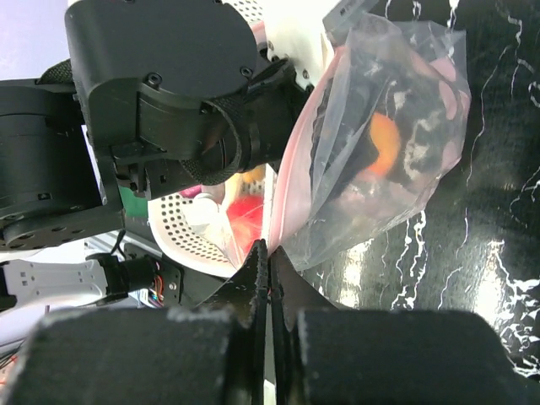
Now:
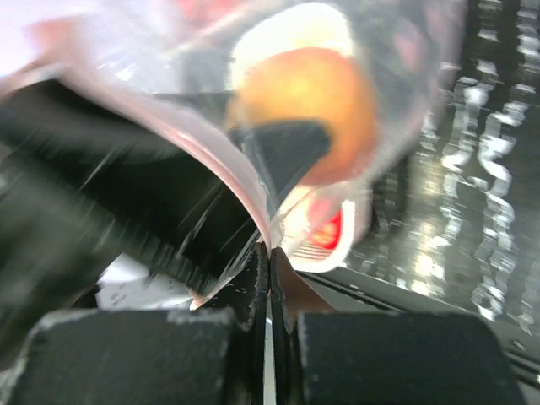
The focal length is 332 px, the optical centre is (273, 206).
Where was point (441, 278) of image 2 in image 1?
[359, 285]
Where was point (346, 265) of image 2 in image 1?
hidden
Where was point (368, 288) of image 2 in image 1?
hidden
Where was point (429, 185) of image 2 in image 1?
[351, 188]
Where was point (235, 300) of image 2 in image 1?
on the gripper
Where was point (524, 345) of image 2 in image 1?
on the gripper
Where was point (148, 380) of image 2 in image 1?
on the gripper
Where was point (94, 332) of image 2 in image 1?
on the gripper
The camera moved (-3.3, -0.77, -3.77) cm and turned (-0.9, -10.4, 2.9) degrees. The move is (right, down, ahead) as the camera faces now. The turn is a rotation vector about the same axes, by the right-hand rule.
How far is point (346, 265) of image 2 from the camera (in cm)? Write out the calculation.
In image 1: hidden, so can't triangulate
Estimated depth ≈ 52.9 cm
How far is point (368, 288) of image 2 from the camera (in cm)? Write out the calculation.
In image 1: hidden, so can't triangulate
Estimated depth ≈ 50.2 cm
